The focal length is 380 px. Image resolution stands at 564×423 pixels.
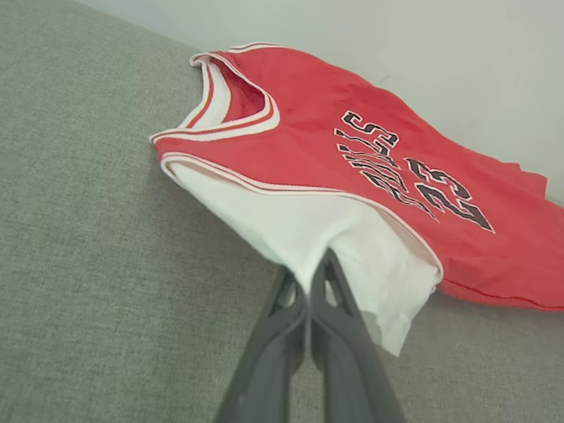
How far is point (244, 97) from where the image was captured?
33.9 cm

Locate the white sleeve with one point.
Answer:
[310, 231]

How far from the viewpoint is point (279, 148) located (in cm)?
28.5

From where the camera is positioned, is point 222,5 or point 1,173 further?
point 222,5

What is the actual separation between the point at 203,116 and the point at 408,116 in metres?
0.25

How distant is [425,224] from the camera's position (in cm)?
28.8

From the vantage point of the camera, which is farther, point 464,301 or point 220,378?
point 464,301

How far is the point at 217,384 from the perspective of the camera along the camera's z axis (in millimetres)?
169

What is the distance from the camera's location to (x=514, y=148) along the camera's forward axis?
0.66 metres

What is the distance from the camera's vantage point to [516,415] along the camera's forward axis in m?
0.22

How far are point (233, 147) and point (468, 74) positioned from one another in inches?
18.70

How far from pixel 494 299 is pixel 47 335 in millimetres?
277

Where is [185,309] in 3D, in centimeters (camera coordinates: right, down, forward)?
(-4.7, 4.8, 18.5)

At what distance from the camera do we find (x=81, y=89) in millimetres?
266

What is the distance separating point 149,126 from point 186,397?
6.98 inches

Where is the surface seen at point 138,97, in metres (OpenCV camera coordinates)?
(-0.101, -0.081, 0.283)

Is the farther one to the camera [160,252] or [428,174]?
[428,174]

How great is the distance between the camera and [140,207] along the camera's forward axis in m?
0.21
